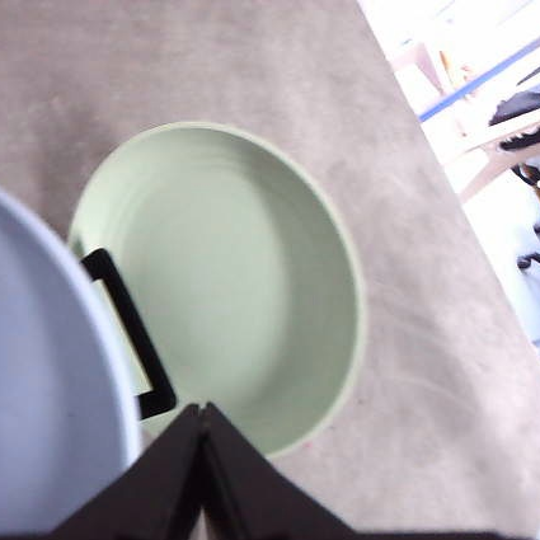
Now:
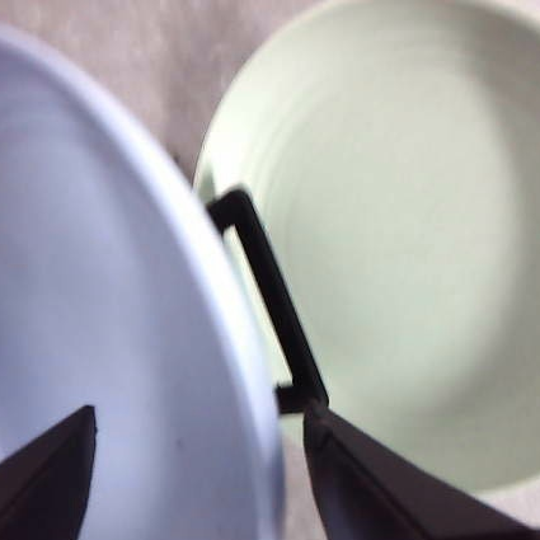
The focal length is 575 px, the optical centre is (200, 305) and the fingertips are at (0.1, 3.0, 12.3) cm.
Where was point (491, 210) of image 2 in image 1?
[269, 262]
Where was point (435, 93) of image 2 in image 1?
[228, 187]
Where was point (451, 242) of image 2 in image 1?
[248, 283]
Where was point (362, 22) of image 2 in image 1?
[177, 142]
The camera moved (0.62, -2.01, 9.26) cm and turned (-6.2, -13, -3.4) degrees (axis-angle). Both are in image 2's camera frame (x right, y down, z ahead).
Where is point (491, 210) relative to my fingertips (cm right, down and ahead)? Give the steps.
Same point in image 1: (269, 262)
Lens distortion: small
Corrected for the turn = (269, 262) rotated by (6.2, 13, 3.4) degrees = (414, 203)
Parallax in x = 414 - 491 = -77 px
Pixels from centre = 414 - 200 = 214 px
Depth = (focal length · move right - pixels from centre · move ahead) / parallax = (575 · 0.62 - 214 · 9.26) / (-77) = (356.5 - 1981.64) / (-77) = -1625.14 / (-77) = 21.1 cm
Right of the camera = (x - centre x) · depth / focal length = (491 - 200) · 21.1 / 575 = 10.7 cm
Down from the camera = (y - centre y) · depth / focal length = (210 - 305) · 21.1 / 575 = -3.5 cm
From the fingertips = (right, down, depth) - fingertips = (10.7, -3.5, 21.1) - (0.1, 3.0, 12.3) = (10.6, -6.5, 8.8) cm
Between the fingers? no
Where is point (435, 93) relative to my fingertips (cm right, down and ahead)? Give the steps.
Same point in image 1: (228, 187)
Lens distortion: small
Corrected for the turn = (228, 187) rotated by (6.2, 13, 3.4) degrees = (375, 120)
Parallax in x = 375 - 435 = -60 px
Pixels from centre = 375 - 200 = 175 px
Depth = (focal length · move right - pixels from centre · move ahead) / parallax = (575 · 0.62 - 175 · 9.26) / (-60) = (356.5 - 1620.5) / (-60) = -1264 / (-60) = 21.1 cm
Right of the camera = (x - centre x) · depth / focal length = (435 - 200) · 21.1 / 575 = 8.6 cm
Down from the camera = (y - centre y) · depth / focal length = (93 - 305) · 21.1 / 575 = -7.8 cm
From the fingertips = (right, down, depth) - fingertips = (8.6, -7.8, 21.1) - (0.1, 3.0, 12.3) = (8.5, -10.8, 8.8) cm
Between the fingers? no
